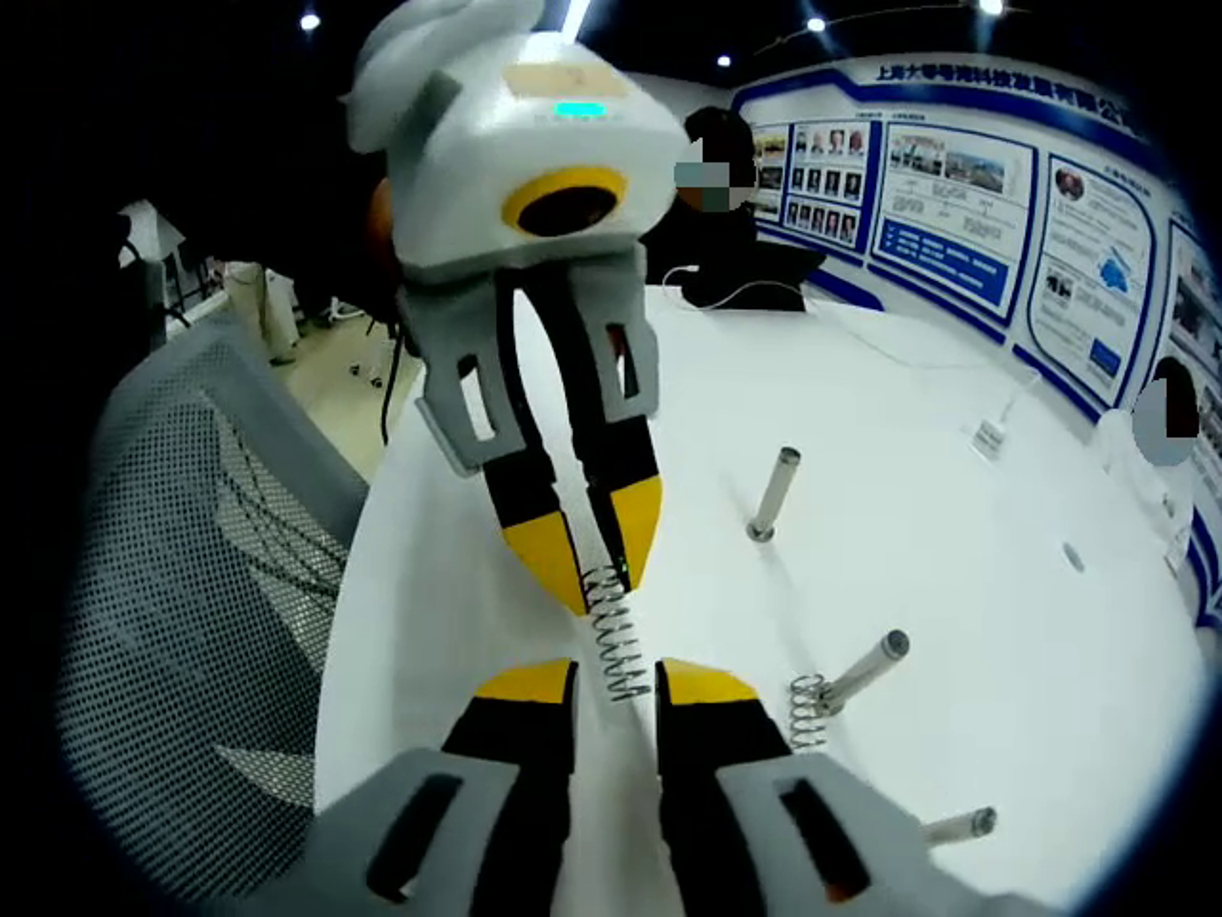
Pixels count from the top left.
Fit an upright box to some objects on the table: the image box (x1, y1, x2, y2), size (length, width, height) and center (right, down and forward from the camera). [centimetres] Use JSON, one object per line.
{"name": "silver metal rod", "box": [819, 630, 911, 716], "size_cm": [1.2, 1.1, 5.7], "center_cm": [9.6, 8.6, 11.9]}

